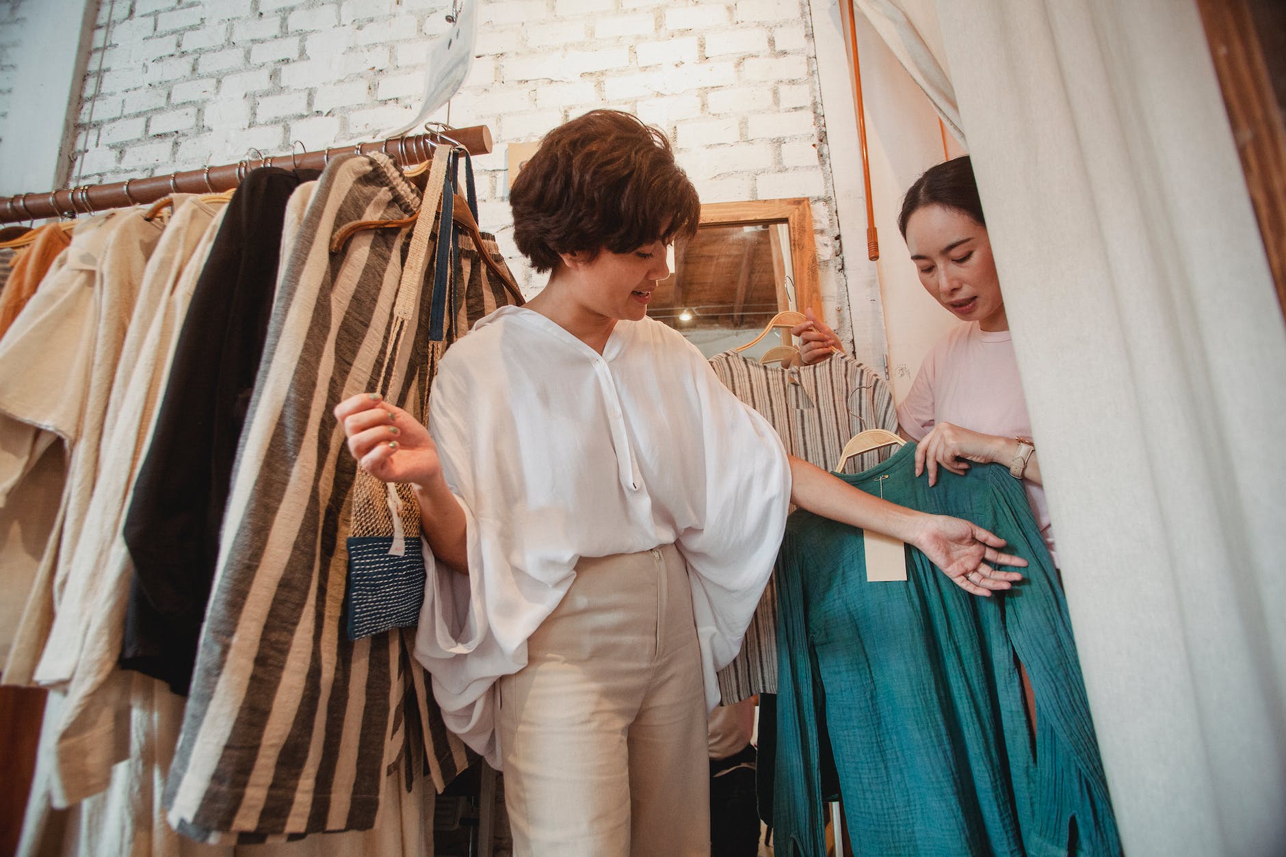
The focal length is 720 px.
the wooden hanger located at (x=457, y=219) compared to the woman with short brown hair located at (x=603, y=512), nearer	woman with short brown hair
